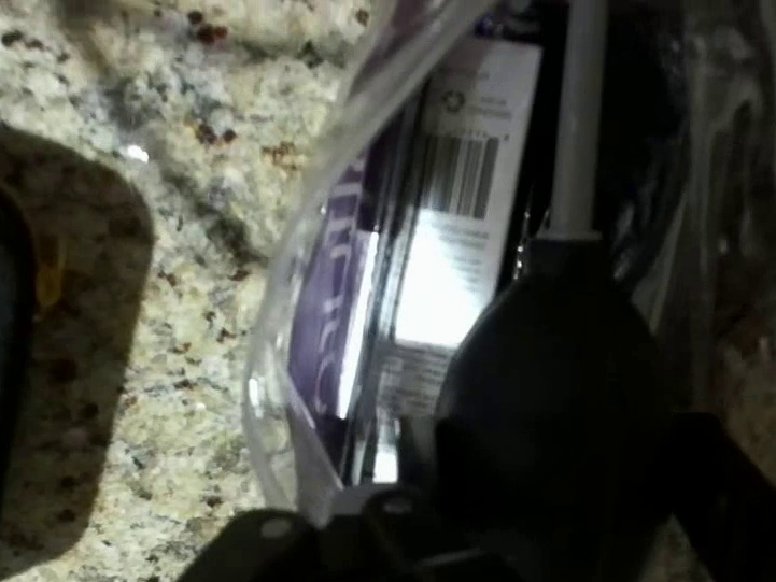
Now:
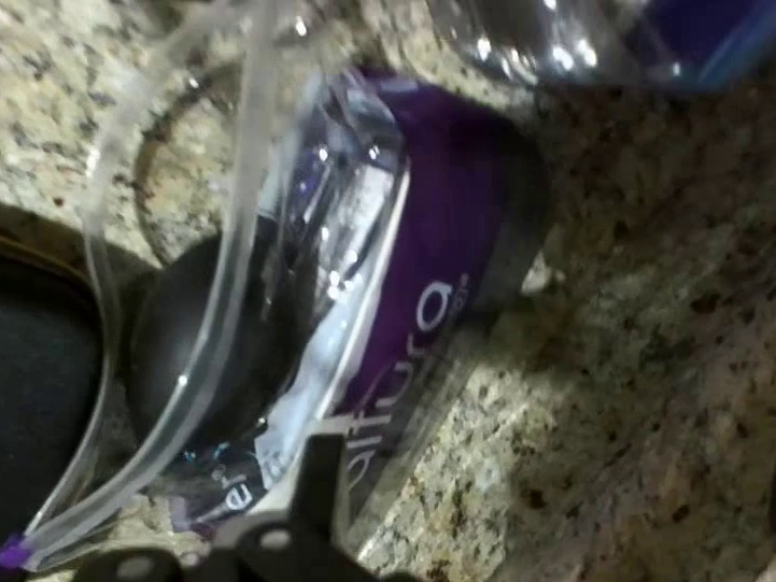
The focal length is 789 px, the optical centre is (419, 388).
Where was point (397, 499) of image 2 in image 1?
hidden
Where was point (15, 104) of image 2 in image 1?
out of view
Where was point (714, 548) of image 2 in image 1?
out of view
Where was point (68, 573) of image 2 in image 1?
[51, 565]
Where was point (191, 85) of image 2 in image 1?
out of view
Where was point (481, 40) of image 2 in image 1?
out of view
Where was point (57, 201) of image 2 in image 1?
out of view
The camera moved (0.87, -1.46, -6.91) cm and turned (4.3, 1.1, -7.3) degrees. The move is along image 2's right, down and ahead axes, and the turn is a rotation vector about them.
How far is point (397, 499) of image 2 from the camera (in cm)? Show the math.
Match in image 1: hidden, so can't triangulate
Depth by eye ≈ 38.1 cm
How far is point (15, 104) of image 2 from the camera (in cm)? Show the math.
Match in image 1: out of view, so can't triangulate
Depth by eye ≈ 25.8 cm
